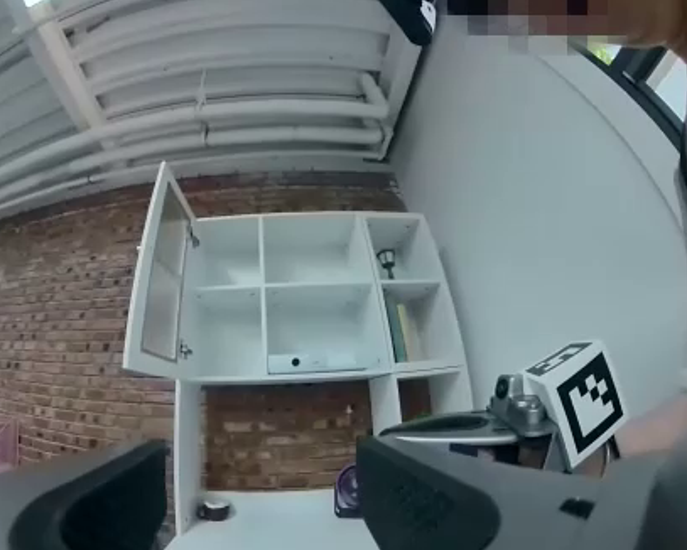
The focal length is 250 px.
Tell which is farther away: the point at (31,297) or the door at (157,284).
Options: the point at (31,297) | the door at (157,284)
the point at (31,297)
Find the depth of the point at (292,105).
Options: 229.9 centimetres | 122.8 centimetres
122.8 centimetres
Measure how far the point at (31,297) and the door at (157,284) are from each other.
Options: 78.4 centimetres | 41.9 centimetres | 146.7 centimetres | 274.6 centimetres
146.7 centimetres
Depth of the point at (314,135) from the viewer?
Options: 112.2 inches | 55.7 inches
55.7 inches
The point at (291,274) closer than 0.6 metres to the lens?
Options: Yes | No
No
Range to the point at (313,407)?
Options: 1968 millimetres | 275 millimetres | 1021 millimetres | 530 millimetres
1021 millimetres
